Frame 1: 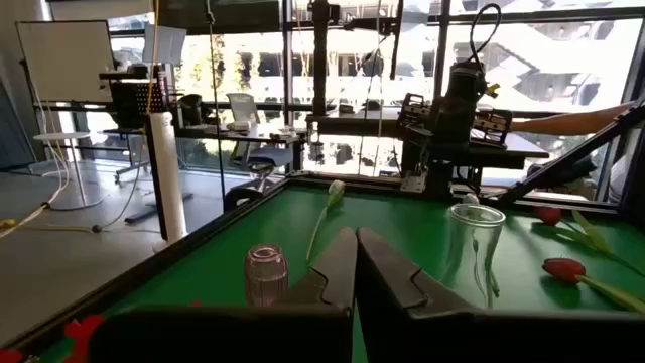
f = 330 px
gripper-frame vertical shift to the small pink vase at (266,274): down by 13.4 cm
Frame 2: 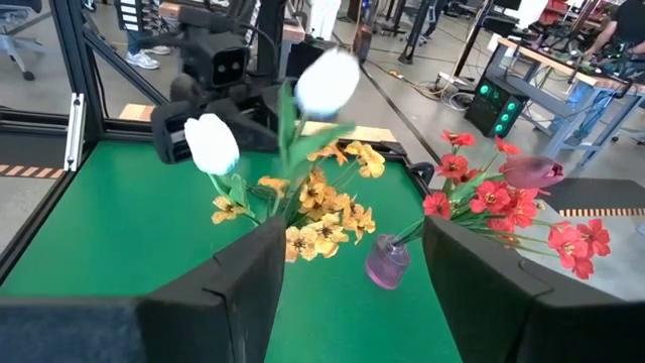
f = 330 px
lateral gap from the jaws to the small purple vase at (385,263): right by 9.1 cm
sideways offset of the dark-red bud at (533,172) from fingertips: right by 18.4 cm
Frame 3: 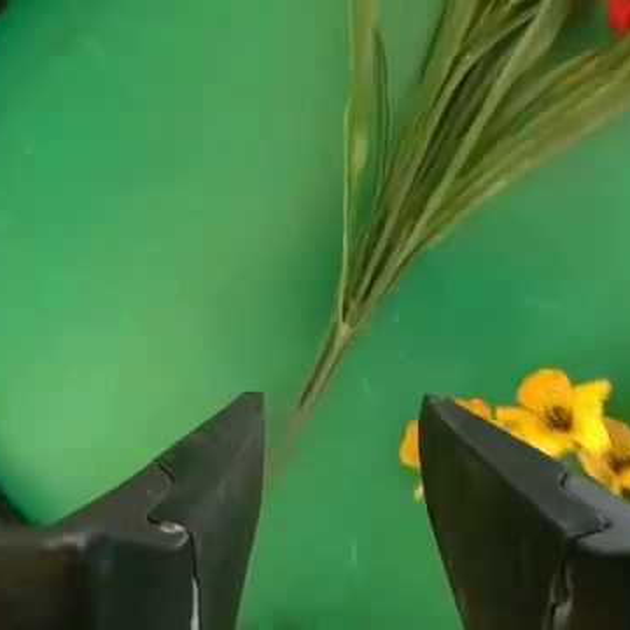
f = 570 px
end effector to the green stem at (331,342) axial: 7.8 cm
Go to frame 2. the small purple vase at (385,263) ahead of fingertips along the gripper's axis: 35.1 cm
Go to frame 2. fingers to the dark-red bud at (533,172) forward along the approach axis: 18.8 cm
